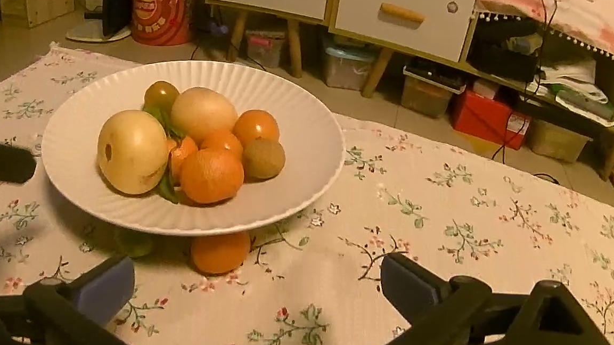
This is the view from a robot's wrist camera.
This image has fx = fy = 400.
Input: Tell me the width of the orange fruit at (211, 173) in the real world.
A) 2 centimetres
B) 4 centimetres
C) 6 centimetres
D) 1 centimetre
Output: B
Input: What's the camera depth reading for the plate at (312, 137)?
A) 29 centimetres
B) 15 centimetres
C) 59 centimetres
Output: A
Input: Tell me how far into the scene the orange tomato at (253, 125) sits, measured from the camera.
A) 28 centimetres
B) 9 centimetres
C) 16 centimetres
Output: A
